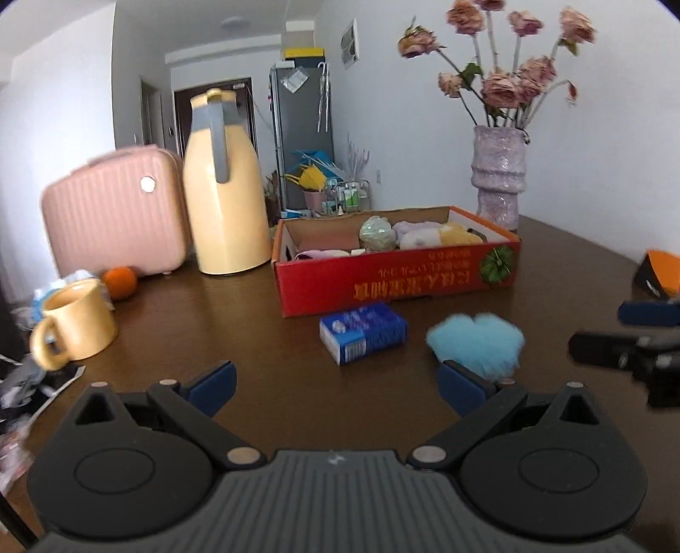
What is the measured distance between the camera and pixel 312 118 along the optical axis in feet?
9.251

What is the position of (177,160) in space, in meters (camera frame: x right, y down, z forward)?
(-0.296, -0.227, 0.501)

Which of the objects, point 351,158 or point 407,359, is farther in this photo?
point 351,158

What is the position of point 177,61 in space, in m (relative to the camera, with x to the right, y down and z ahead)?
(-2.267, -3.150, 3.243)

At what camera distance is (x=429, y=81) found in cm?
115.8

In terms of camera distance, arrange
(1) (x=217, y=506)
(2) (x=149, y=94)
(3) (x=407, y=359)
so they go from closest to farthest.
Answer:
(1) (x=217, y=506) < (3) (x=407, y=359) < (2) (x=149, y=94)

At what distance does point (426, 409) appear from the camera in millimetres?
233

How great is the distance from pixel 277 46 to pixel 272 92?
5.998ft

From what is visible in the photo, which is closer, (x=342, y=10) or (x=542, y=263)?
(x=542, y=263)

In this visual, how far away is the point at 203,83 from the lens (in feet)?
12.175

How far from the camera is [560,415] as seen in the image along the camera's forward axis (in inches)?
2.47

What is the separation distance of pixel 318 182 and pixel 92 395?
8.835 feet

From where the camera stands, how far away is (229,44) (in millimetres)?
3312

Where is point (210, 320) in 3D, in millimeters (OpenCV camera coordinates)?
(-163, 47, 383)

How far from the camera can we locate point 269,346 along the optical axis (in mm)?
329

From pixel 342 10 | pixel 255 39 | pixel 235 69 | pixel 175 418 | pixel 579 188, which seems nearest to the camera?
pixel 175 418

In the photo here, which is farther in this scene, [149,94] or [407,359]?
[149,94]

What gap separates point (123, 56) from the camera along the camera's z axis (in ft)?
6.185

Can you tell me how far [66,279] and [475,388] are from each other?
0.556m

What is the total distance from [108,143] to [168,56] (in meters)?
2.391

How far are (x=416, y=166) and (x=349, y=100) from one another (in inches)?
46.90

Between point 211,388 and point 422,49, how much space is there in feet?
1.830

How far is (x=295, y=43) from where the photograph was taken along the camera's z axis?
2923 millimetres
